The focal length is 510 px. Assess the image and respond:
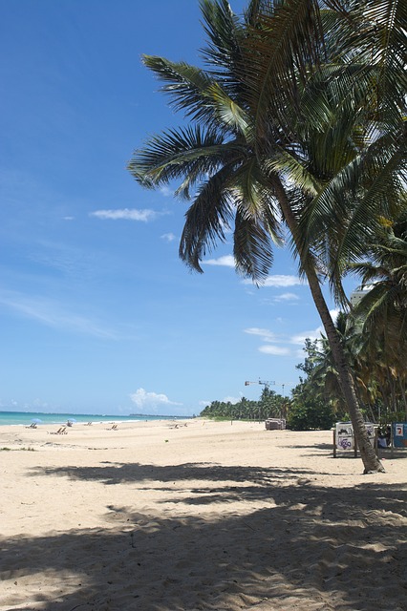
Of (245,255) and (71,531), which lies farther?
(245,255)

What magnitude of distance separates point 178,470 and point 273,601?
9.76m

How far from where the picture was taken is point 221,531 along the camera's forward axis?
19.2 feet

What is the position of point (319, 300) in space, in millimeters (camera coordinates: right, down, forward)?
(2791, -126, 12297)

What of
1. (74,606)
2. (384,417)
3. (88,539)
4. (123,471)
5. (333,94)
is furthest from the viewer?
(384,417)

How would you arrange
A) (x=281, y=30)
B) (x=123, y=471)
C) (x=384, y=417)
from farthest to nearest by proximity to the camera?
(x=384, y=417) → (x=123, y=471) → (x=281, y=30)

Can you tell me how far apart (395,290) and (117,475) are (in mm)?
10504

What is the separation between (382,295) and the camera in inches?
688

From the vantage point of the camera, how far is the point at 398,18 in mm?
5086

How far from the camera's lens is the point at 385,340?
18.9 m

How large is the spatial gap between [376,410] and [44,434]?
107 feet

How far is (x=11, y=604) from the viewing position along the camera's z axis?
12.1 feet

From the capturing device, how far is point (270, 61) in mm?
4559

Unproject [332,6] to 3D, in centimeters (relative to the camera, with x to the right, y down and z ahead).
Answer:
(115, -267, 456)

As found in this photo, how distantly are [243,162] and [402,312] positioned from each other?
27.4 feet

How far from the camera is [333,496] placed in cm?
831

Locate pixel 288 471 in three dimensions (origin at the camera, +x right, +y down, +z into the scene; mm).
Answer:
(2153, 4221, 13023)

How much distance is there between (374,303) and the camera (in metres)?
18.0

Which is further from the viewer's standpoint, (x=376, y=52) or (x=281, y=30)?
(x=376, y=52)

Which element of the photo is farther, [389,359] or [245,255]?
[389,359]

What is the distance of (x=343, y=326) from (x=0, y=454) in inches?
958

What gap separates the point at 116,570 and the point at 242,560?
1.13m

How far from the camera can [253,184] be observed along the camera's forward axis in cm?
1091
